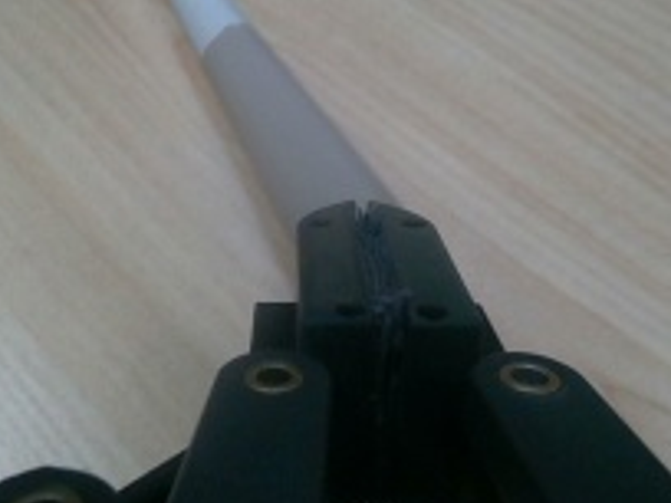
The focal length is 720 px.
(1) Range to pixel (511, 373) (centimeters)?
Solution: Roughly 7.6 cm.
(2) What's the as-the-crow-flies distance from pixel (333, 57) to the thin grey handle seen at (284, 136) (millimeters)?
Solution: Roughly 42 mm.
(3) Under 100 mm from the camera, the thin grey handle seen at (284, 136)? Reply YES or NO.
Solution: NO.
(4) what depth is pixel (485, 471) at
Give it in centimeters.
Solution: Roughly 7.3 cm.
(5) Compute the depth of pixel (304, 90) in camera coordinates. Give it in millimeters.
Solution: Roughly 168 mm.
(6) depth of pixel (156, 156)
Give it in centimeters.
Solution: Roughly 16.2 cm.
